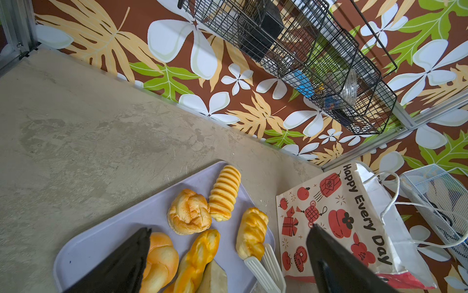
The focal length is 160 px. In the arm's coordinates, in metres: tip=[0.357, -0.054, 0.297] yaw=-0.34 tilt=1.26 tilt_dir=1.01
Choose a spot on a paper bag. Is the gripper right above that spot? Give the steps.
Paper bag: pixel (330, 202)
Spot straight below the gripper: (138, 277)
Offset right in the picture ≈ 0.360 m
Offset up in the picture ≈ 0.141 m
Picture right, in the arm's axes = (cos(yaw), sin(yaw)) = (cos(-0.34), sin(-0.34)) = (0.943, -0.333)
Picture up, in the arm's axes = (-sin(yaw), cos(yaw)) = (0.333, 0.943)
Move = offset right · picture right + offset up · picture up = 0.360 · (0.943, -0.333) + 0.141 · (0.333, 0.943) = (0.386, 0.013) m
New position = tip + move = (0.357, -0.054) + (0.386, 0.013) = (0.743, -0.041) m
Distance to move = √(0.386² + 0.013²) = 0.386 m
Lined up (within 0.02 m)? 0.386 ≥ 0.02, so no
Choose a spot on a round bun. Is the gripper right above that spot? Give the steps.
Round bun: pixel (189, 218)
Spot straight below the gripper: (138, 277)
Offset right in the picture ≈ 0.055 m
Offset up in the picture ≈ 0.086 m
Picture right, in the arm's axes = (cos(yaw), sin(yaw)) = (cos(-0.34), sin(-0.34)) = (0.943, -0.333)
Picture up, in the arm's axes = (-sin(yaw), cos(yaw)) = (0.333, 0.943)
Move = offset right · picture right + offset up · picture up = 0.055 · (0.943, -0.333) + 0.086 · (0.333, 0.943) = (0.081, 0.063) m
New position = tip + move = (0.357, -0.054) + (0.081, 0.063) = (0.438, 0.009) m
Distance to move = √(0.081² + 0.063²) = 0.103 m
Lined up (within 0.02 m)? 0.103 ≥ 0.02, so no
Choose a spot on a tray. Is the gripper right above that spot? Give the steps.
Tray: pixel (90, 246)
Spot straight below the gripper: (138, 277)
Offset right in the picture ≈ -0.083 m
Offset up in the picture ≈ 0.032 m
Picture right, in the arm's axes = (cos(yaw), sin(yaw)) = (cos(-0.34), sin(-0.34)) = (0.943, -0.333)
Picture up, in the arm's axes = (-sin(yaw), cos(yaw)) = (0.333, 0.943)
Move = offset right · picture right + offset up · picture up = -0.083 · (0.943, -0.333) + 0.032 · (0.333, 0.943) = (-0.068, 0.058) m
New position = tip + move = (0.357, -0.054) + (-0.068, 0.058) = (0.289, 0.004) m
Distance to move = √((-0.068)² + 0.058²) = 0.089 m
Lined up (within 0.02 m)? 0.089 ≥ 0.02, so no
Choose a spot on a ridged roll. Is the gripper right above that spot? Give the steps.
Ridged roll: pixel (225, 190)
Spot straight below the gripper: (138, 277)
Offset right in the picture ≈ 0.137 m
Offset up in the picture ≈ 0.165 m
Picture right, in the arm's axes = (cos(yaw), sin(yaw)) = (cos(-0.34), sin(-0.34)) = (0.943, -0.333)
Picture up, in the arm's axes = (-sin(yaw), cos(yaw)) = (0.333, 0.943)
Move = offset right · picture right + offset up · picture up = 0.137 · (0.943, -0.333) + 0.165 · (0.333, 0.943) = (0.184, 0.110) m
New position = tip + move = (0.357, -0.054) + (0.184, 0.110) = (0.541, 0.056) m
Distance to move = √(0.184² + 0.110²) = 0.214 m
Lined up (within 0.02 m)? 0.214 ≥ 0.02, so no
